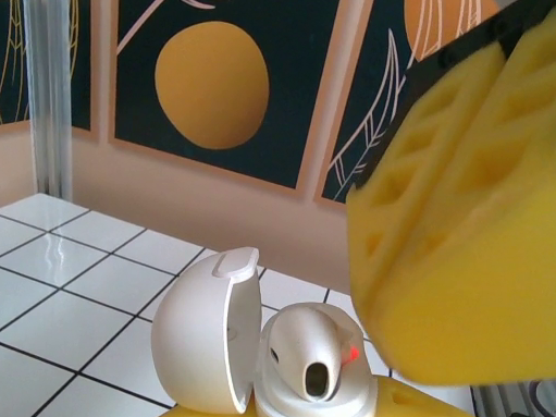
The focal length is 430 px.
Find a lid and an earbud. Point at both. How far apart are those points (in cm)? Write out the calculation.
Lid: at (207, 322), depth ≈ 6.4 cm
Earbud: at (306, 354), depth ≈ 6.5 cm
Gap in the image plane ≈ 1.6 cm
Depth gap = 6.5 - 6.4 = 0.1 cm
Distance = sqrt(gap in the image plane^2 + depth gap^2) = sqrt(1.6^2 + 0.1^2) = 1.6 cm
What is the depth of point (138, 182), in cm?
71.5
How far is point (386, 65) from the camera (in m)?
0.57
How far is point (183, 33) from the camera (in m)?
0.61
